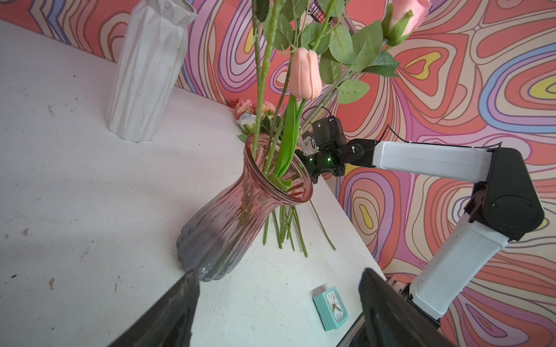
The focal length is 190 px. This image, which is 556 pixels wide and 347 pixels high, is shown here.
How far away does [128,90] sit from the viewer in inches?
12.29

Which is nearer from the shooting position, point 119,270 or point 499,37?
point 119,270

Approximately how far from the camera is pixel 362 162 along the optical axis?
431 millimetres

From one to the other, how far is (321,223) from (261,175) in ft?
1.561

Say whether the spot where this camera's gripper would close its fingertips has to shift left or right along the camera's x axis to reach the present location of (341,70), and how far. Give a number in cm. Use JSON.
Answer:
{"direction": "right", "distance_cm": 8.1}

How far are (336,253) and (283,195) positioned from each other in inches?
18.32

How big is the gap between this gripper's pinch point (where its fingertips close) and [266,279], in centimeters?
31.6

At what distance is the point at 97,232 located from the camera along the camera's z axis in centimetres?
25.6

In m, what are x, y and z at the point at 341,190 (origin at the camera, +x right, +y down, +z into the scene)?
(0.276, 0.083, 0.869)

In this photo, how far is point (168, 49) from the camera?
0.290 m

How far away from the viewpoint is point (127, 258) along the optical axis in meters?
0.260

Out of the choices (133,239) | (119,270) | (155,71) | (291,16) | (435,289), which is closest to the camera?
(291,16)

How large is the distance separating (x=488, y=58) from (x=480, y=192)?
511mm

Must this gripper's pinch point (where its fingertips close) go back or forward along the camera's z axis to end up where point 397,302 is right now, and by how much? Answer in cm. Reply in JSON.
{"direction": "back", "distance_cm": 2.3}

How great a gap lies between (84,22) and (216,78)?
0.317 m

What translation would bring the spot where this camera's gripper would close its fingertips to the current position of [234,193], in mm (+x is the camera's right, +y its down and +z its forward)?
(-55, -24, 145)

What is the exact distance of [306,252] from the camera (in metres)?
0.489

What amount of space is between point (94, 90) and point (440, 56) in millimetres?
990

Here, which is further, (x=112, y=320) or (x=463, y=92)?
(x=463, y=92)

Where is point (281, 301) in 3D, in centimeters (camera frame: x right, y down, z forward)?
(0.2, 23.1, 36.5)

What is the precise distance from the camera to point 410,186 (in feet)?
2.285

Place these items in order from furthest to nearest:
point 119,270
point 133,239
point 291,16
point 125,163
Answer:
point 125,163, point 133,239, point 119,270, point 291,16

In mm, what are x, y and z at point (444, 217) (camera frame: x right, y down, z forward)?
(533, 142, 628)

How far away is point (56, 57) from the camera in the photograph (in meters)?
0.379

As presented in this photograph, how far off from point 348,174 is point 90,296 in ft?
2.710

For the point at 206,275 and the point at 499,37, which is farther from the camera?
the point at 499,37

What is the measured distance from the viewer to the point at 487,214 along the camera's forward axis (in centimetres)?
32.0
